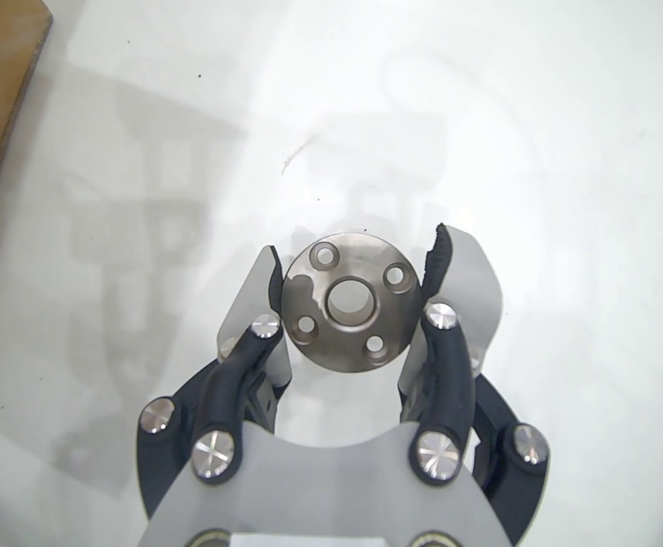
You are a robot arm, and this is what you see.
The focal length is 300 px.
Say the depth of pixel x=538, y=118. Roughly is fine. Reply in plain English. Maybe 15 cm.
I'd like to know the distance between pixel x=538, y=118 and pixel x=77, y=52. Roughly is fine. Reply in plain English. About 26 cm, straight-line.
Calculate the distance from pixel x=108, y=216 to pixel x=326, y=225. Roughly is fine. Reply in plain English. I get 12 cm.
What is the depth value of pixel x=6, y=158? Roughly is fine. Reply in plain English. 16 cm.
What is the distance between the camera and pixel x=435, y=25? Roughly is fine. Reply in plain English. About 14 cm from the camera.
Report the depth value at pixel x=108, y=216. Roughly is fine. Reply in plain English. I'd estimate 16 cm.
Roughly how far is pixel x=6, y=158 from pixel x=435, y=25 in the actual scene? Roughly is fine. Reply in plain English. approx 26 cm
